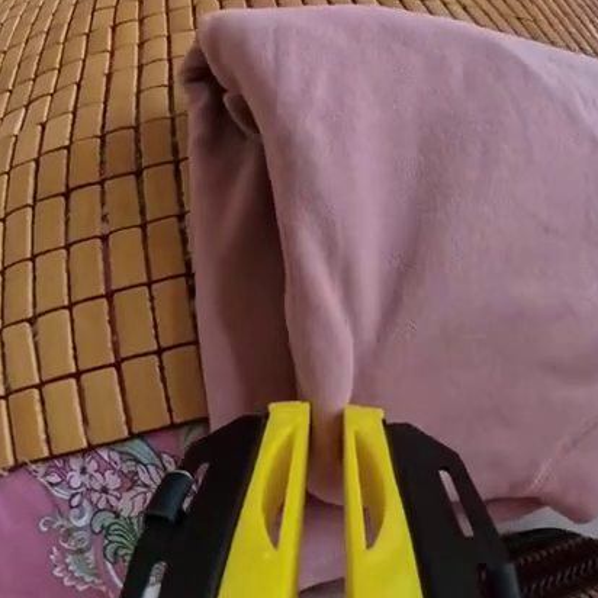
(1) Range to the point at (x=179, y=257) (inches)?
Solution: around 9.3 in
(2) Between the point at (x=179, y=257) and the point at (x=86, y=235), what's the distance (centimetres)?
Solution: around 6.4 cm
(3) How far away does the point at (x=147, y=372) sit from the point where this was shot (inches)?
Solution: around 8.2 in
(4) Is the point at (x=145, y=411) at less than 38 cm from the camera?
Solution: yes
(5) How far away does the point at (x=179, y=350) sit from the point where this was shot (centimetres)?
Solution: around 21.4 cm
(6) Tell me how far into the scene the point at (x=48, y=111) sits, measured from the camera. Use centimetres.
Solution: around 28.7 cm
